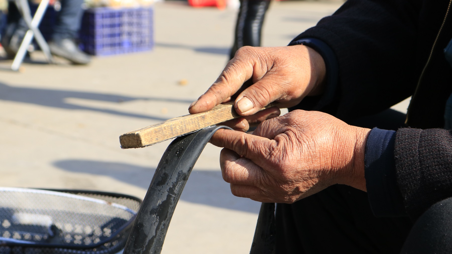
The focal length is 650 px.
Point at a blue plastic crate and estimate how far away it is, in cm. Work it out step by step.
Pixel: (109, 29)
Endpoints: (39, 26), (153, 32)
Size in pixels = sqrt((153 - 39)^2 + (32 - 26)^2) = 114 px
Physical size ≈ 59.3 cm
Depth = focal length * physical size / size in pixels = 650 * 59.3 / 114 = 338.1 cm
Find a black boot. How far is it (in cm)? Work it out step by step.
Pixel: (68, 50)
Endpoints: (50, 41), (90, 61)
Size in pixels = sqrt((90 - 50)^2 + (61 - 41)^2) = 45 px
Physical size ≈ 20.4 cm
Depth = focal length * physical size / size in pixels = 650 * 20.4 / 45 = 294.7 cm
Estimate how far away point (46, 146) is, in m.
1.95
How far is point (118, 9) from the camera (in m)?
3.30
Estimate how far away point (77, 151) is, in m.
1.93
